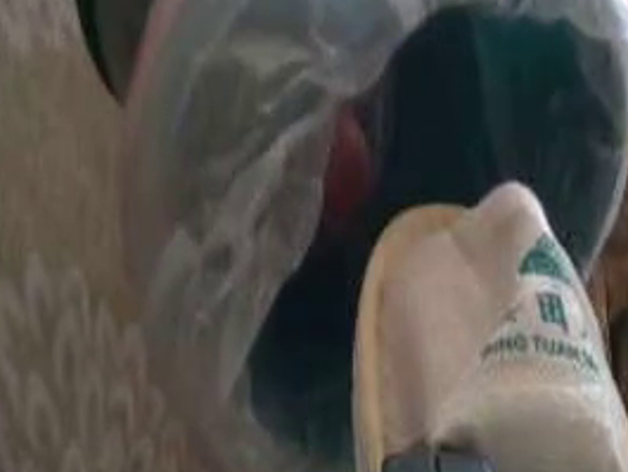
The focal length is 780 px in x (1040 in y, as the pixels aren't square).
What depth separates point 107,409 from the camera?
0.713 metres

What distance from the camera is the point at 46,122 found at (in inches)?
27.35

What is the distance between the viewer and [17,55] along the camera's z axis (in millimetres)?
676

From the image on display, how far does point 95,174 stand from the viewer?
752 mm

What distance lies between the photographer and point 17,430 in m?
0.610

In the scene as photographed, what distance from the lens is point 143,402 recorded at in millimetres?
763
